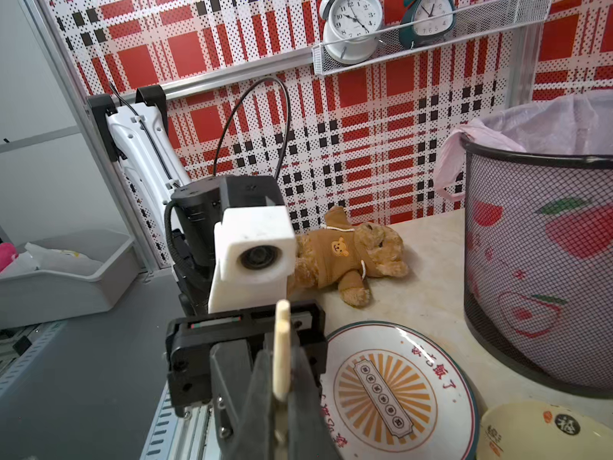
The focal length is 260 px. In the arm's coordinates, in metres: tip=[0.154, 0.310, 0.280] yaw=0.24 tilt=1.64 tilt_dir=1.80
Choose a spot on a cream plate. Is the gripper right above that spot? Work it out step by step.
Cream plate: pixel (399, 406)
Going straight down, the gripper lands: below the picture
Error right in the picture ≈ 0.110 m
Error up in the picture ≈ 0.150 m
Picture right, in the arm's axes = (cos(yaw), sin(yaw)) = (cos(0.24), sin(0.24)) = (0.971, 0.238)
Picture up, in the arm's axes = (-sin(yaw), cos(yaw)) = (-0.238, 0.971)
Move = error right · picture right + error up · picture up = 0.110 · (0.971, 0.238) + 0.150 · (-0.238, 0.971) = (0.071, 0.172) m
Goal = tip + move = (0.154, 0.310) + (0.071, 0.172) = (0.225, 0.482) m
Distance to move = √(0.071² + 0.172²) = 0.186 m
Lined up (within 0.02 m)? 0.186 ≥ 0.02, so no
